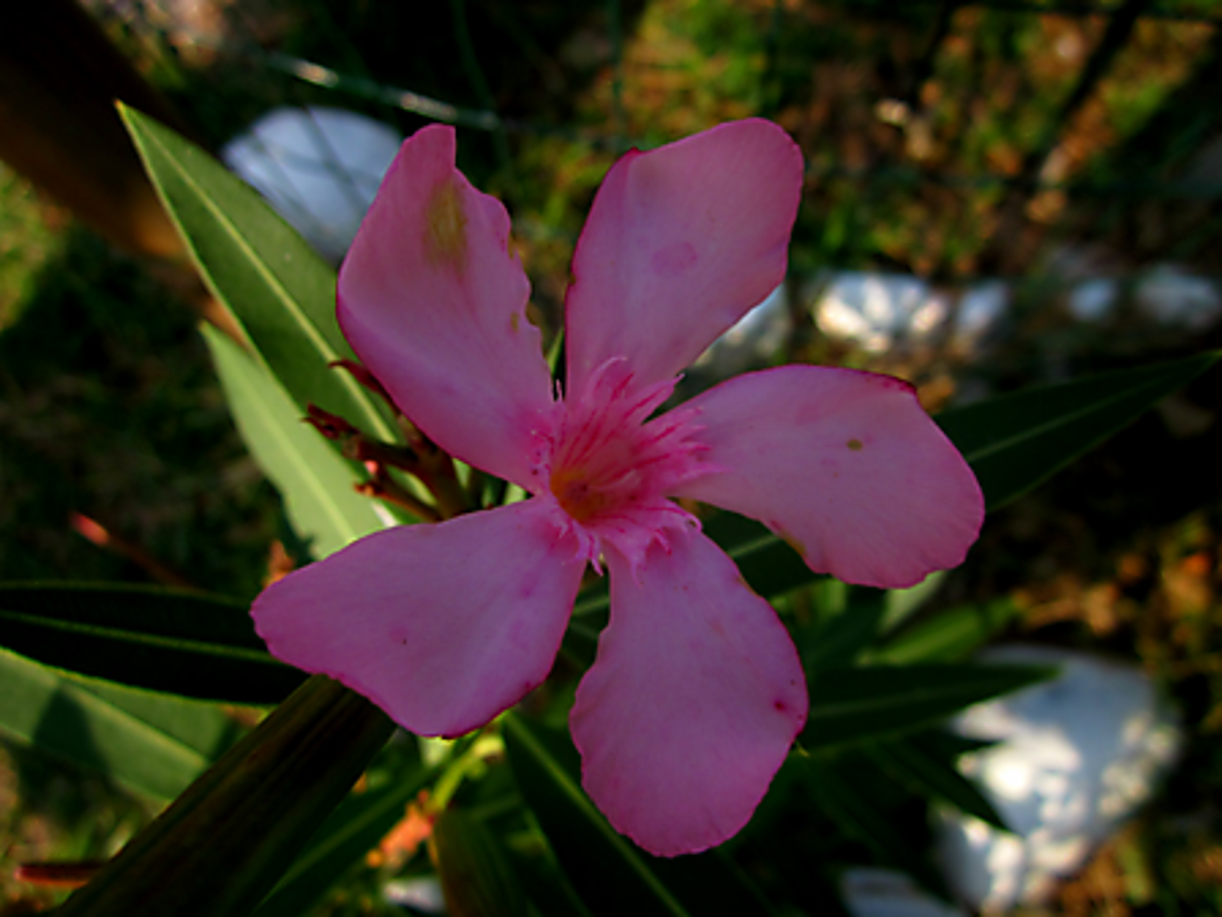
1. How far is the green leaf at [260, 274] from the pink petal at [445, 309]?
~3 cm
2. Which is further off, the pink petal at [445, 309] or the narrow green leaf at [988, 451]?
the narrow green leaf
